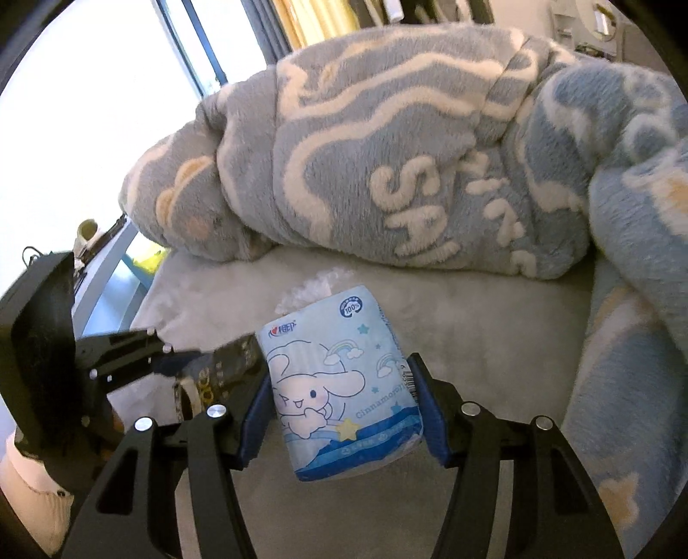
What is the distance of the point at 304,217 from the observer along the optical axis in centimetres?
19.1

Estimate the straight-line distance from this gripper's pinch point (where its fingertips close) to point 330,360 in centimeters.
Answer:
2.9

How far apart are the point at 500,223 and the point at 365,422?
164mm

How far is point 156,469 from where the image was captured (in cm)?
4.7

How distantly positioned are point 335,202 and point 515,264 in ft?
0.478

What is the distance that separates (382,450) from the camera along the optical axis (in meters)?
0.083

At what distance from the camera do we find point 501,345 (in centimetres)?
15.3

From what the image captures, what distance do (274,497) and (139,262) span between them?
4.227 feet

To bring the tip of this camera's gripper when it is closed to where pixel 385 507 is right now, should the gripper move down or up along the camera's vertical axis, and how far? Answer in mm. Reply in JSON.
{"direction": "down", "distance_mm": 81}

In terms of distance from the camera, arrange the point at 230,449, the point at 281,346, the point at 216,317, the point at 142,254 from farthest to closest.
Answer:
the point at 142,254 > the point at 216,317 > the point at 281,346 > the point at 230,449

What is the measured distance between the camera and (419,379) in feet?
0.314

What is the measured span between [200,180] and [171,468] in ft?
0.776

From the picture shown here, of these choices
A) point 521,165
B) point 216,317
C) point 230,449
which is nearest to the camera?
point 230,449

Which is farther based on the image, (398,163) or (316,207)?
(316,207)

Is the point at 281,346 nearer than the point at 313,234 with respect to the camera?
Yes

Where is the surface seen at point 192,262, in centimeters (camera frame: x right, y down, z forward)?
(-19.3, -3.6, 29.8)

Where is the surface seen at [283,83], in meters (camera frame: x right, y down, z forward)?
(-0.058, -0.199, 0.192)

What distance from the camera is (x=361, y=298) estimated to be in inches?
4.66

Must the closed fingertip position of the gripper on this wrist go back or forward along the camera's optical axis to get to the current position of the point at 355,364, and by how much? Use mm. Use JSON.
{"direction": "back", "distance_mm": 29}

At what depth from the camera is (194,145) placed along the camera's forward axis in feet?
0.662

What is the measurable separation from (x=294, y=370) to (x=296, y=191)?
0.452ft

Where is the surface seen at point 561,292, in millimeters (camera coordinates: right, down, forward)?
(174, 2, 158)

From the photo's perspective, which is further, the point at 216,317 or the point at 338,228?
the point at 216,317

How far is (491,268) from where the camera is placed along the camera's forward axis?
185mm

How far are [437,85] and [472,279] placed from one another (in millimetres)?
157

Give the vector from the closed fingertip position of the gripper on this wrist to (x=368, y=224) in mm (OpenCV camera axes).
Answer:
(16, -83, 52)

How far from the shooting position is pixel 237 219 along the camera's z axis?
24.2 cm
